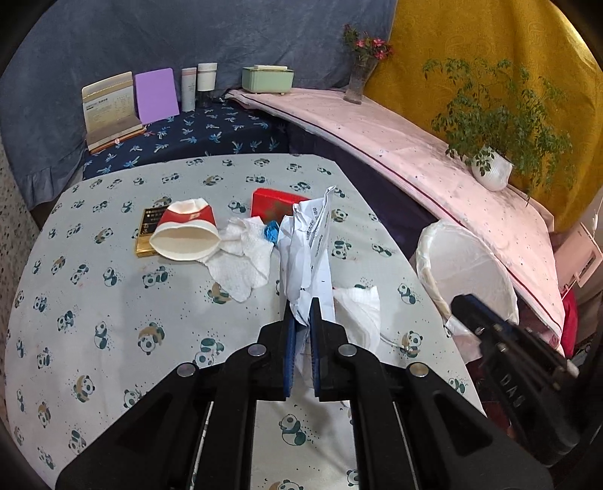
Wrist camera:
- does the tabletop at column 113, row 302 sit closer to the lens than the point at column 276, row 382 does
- No
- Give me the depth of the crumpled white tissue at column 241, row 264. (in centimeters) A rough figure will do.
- 28 cm
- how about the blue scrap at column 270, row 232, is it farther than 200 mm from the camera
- Yes
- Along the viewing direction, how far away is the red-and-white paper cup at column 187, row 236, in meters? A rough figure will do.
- 0.25 m
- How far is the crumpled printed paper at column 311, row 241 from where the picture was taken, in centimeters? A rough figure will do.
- 13 cm
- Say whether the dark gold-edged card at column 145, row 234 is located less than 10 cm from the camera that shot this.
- No
